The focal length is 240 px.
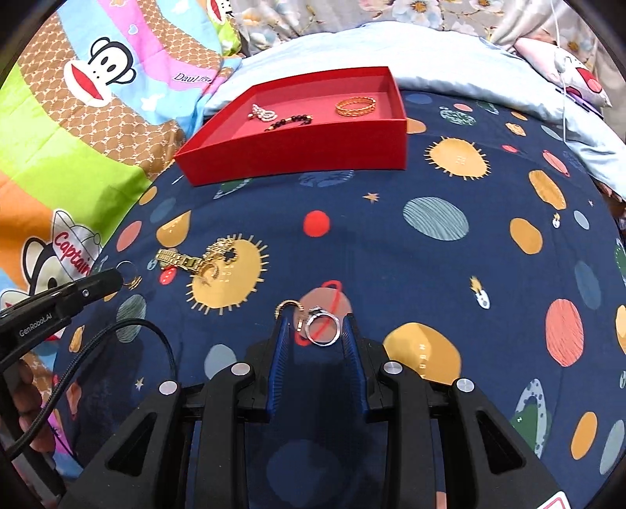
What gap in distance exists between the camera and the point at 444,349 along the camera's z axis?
113 mm

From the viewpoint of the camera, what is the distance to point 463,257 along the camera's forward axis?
0.452 ft

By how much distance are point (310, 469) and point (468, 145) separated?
311 millimetres

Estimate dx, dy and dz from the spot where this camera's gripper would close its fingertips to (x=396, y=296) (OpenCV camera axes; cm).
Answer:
(4.8, -1.7, 0.8)

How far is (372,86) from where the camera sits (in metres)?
0.310

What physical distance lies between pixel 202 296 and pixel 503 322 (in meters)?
0.208

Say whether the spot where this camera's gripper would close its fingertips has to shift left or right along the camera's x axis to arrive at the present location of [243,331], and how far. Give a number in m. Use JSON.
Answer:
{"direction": "left", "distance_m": 0.047}

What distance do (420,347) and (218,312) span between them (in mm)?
132

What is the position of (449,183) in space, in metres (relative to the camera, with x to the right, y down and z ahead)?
(0.115, -0.069, 0.175)

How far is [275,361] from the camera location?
0.085 metres

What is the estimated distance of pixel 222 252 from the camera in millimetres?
188

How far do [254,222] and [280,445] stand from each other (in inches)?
6.53

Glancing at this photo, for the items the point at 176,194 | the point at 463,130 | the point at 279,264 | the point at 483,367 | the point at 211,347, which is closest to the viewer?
the point at 483,367

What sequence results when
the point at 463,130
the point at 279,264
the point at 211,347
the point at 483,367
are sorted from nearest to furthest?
the point at 483,367
the point at 211,347
the point at 279,264
the point at 463,130

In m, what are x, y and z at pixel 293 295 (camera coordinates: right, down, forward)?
(-0.014, 0.021, 0.154)

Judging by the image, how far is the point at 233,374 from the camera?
74 millimetres

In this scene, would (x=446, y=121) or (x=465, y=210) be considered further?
(x=446, y=121)

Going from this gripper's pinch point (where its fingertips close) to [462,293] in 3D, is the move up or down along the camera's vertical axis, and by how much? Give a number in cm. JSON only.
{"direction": "up", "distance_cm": 1.8}

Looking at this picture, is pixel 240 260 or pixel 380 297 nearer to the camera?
pixel 380 297

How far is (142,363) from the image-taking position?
0.475ft

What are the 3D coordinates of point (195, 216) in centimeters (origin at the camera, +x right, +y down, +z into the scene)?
(-11.7, -4.7, 21.7)

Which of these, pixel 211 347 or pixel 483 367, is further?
pixel 211 347

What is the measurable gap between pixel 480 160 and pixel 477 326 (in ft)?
0.571

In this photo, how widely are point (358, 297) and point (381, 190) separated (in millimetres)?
90

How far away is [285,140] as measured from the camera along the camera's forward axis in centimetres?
19.0

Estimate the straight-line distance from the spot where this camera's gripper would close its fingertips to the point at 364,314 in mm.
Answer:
30

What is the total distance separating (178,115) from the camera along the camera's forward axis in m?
0.353
